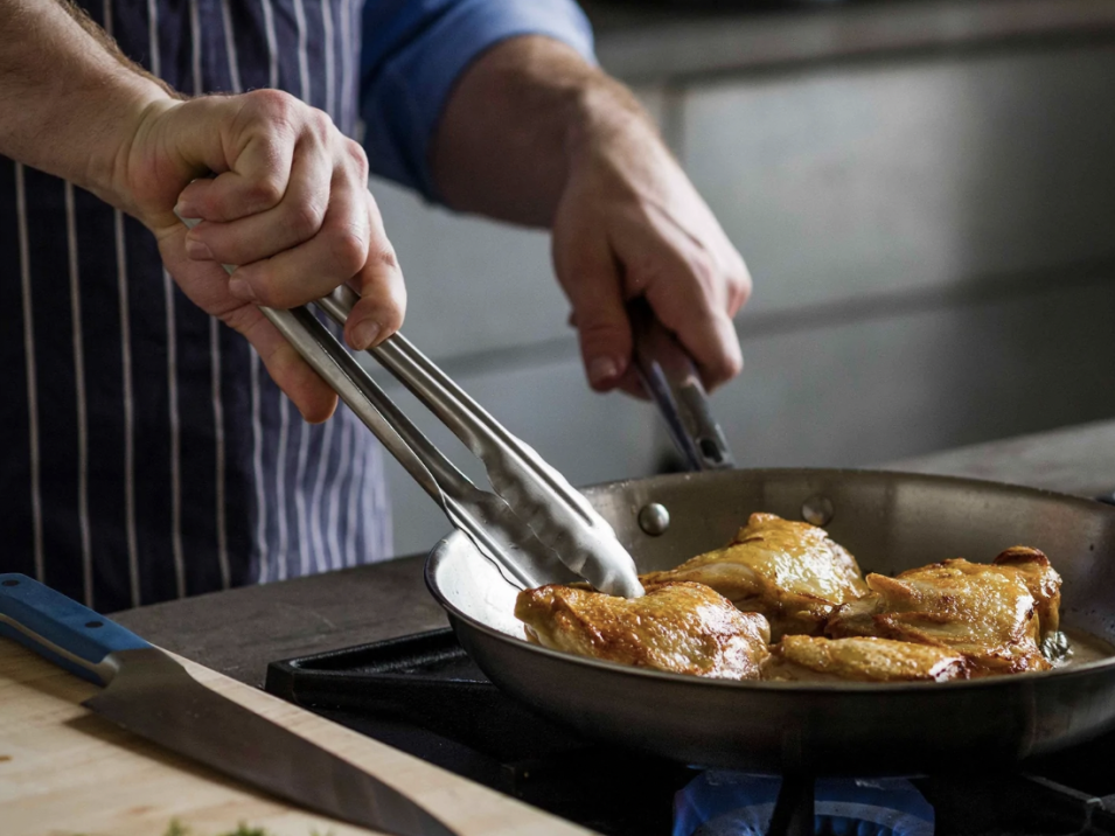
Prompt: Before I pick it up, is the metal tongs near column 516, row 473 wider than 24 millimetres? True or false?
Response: true

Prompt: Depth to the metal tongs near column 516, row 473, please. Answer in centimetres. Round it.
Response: Roughly 95 centimetres from the viewpoint.

